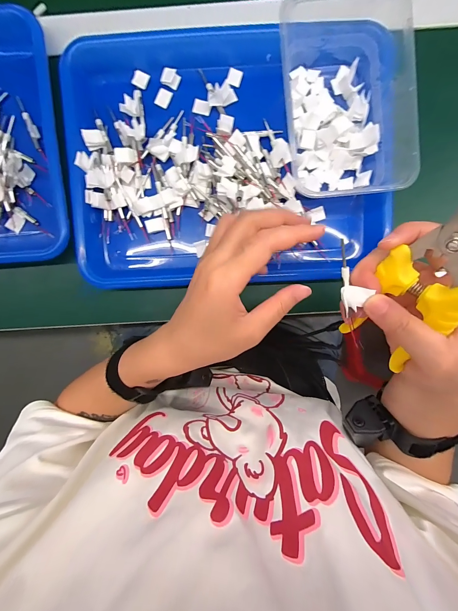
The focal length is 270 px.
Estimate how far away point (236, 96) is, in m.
0.26
